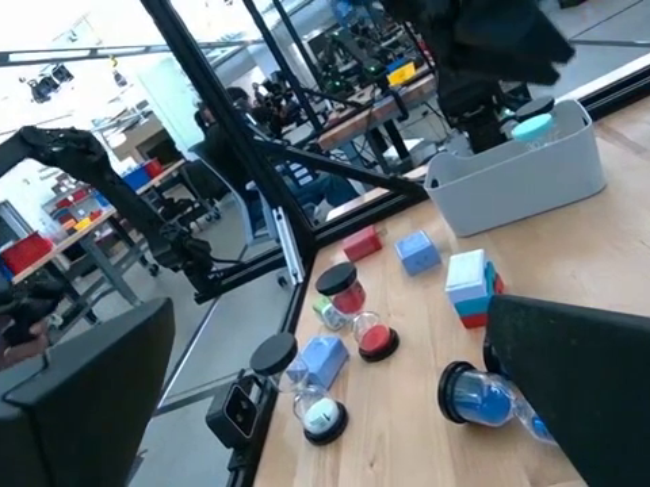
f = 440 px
> How far away does the surface at (x=58, y=111) sit from the point where this was shot, in mm?
4332
> How far does the camera sit from the surface at (x=88, y=30), in mm?
4193
> does the surface at (x=272, y=447) sit closer to the lens than the surface at (x=496, y=95) does
Yes.
> So which is further, the surface at (x=184, y=414) or the surface at (x=367, y=256)?
surface at (x=184, y=414)
> what's the real distance the surface at (x=184, y=414) to the surface at (x=428, y=444)
Report lengths in mm.
2120
